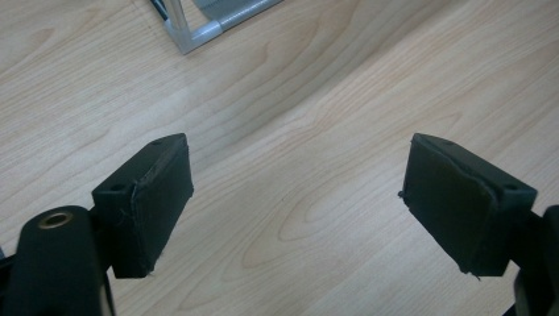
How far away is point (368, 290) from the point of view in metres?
0.189

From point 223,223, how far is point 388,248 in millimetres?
114

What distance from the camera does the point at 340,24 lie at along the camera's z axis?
0.238 meters

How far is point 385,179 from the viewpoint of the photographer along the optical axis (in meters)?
0.209

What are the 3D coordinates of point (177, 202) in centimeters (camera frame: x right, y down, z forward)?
(-3.4, 1.5, 9.5)

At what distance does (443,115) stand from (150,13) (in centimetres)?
24.5

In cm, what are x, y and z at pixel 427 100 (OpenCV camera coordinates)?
(11.9, -4.6, 22.8)

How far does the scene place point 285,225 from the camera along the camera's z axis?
194 millimetres

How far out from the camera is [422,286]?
0.634 feet

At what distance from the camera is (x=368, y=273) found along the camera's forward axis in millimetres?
192

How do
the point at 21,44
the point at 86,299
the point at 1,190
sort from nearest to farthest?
1. the point at 86,299
2. the point at 1,190
3. the point at 21,44

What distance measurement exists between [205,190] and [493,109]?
0.237m

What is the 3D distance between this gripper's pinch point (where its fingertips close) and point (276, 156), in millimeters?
98

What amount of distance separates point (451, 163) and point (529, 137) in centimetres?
23.2

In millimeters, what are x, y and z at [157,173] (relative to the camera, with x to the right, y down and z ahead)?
(-35, 4, 82)

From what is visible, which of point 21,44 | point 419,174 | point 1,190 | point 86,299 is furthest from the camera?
point 21,44

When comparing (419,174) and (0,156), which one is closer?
(419,174)

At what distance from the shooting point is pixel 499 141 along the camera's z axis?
225mm

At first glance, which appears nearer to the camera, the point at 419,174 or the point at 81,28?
the point at 419,174

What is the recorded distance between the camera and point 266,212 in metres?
0.195

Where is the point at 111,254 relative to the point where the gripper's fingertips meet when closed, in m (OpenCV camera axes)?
(-0.048, 0.030, -0.034)

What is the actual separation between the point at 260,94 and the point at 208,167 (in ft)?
0.221

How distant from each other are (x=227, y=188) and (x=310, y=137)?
7.0cm

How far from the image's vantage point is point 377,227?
0.200 metres

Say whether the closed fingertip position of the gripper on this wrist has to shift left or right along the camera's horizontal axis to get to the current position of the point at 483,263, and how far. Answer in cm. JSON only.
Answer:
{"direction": "right", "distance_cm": 3.7}

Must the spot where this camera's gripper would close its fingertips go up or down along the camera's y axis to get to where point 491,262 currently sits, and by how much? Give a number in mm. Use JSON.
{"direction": "down", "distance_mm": 26}

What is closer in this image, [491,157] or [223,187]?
[223,187]
